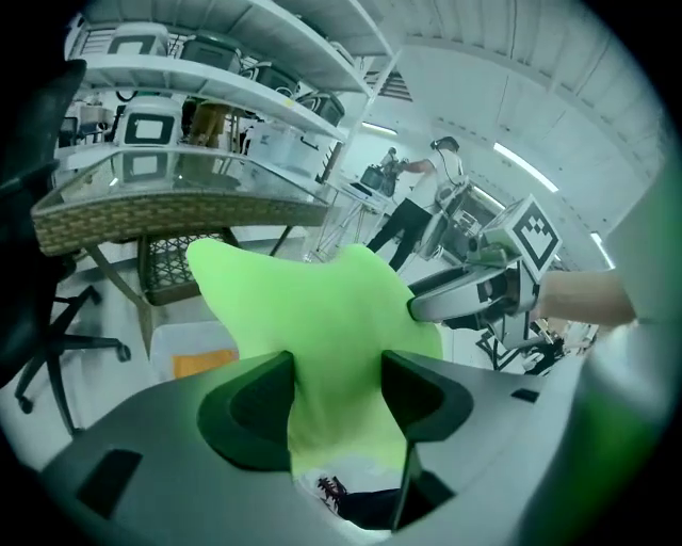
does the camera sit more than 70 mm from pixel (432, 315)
yes

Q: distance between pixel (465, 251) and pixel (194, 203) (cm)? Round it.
747

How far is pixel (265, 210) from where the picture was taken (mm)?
293

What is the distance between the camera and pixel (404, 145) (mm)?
3766

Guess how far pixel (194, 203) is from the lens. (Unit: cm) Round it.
19

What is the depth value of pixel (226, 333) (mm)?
445

